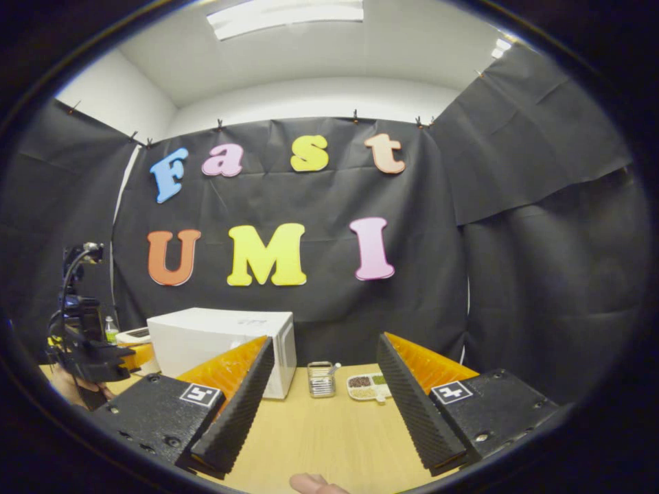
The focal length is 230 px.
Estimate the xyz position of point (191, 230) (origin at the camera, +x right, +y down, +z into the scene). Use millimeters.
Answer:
(-652, -95, 890)

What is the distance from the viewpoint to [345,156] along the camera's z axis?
102.3 centimetres

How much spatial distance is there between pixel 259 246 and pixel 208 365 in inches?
33.87

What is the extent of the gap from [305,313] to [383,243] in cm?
46.3

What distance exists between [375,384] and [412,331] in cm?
37.9

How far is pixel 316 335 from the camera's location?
2.713 ft

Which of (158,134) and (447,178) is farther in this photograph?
(158,134)

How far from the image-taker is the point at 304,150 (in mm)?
1013

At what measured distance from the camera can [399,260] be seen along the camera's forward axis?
0.908 meters

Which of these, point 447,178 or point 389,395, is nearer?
point 389,395

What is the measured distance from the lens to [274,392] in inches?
17.74

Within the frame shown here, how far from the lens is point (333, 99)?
129.9 centimetres

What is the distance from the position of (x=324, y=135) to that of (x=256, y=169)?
0.412 m

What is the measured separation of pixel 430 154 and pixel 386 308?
923mm

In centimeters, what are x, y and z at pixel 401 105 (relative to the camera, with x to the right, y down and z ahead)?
(55.3, -118.8, 124.2)

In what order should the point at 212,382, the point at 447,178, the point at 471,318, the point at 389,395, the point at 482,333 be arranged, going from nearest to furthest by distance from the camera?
the point at 212,382, the point at 389,395, the point at 482,333, the point at 471,318, the point at 447,178

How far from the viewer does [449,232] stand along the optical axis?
0.905 m

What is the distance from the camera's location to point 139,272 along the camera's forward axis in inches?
29.55

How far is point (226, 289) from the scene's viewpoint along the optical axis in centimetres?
87.1

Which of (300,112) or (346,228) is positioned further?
(300,112)

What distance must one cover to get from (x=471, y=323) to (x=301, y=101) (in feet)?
6.264

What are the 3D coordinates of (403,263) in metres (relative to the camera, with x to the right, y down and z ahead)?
(0.322, 0.077, 0.907)

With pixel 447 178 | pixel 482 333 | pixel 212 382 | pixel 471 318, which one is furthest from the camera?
pixel 447 178
